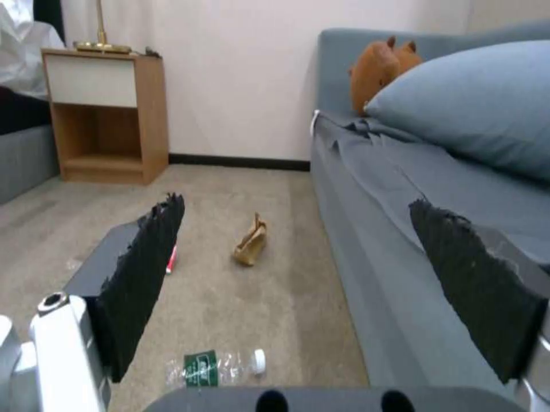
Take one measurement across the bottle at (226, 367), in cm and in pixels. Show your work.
Actual size: about 20.0 cm
Endpoints: (165, 373), (265, 364)
Apparent size = sqrt((265 - 165)^2 + (373 - 364)^2) = 100 px
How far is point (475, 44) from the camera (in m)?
1.218
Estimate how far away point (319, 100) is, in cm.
141.8
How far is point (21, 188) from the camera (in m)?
1.142
